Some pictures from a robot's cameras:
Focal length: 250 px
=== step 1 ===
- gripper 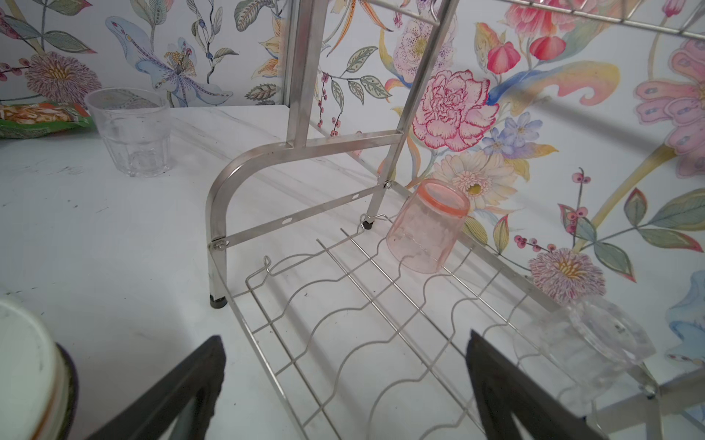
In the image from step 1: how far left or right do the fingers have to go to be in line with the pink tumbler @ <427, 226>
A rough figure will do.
Right: 0.09 meters

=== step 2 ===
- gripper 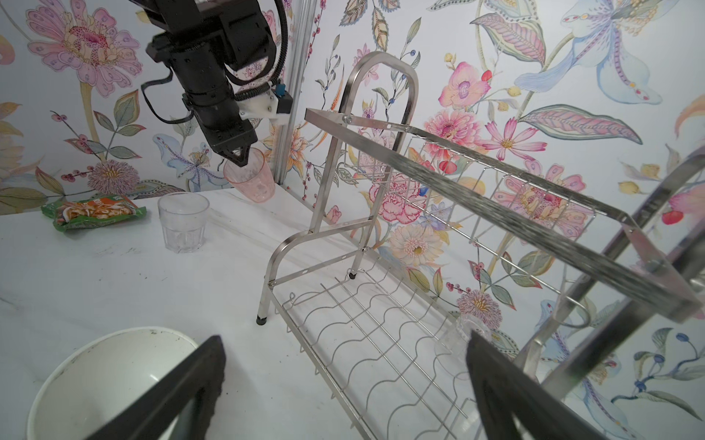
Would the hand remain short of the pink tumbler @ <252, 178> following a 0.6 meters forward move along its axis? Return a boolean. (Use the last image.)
False

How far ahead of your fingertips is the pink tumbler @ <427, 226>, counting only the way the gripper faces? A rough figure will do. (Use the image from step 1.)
Approximately 0.15 meters

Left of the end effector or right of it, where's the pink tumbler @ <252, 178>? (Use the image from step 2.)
Left

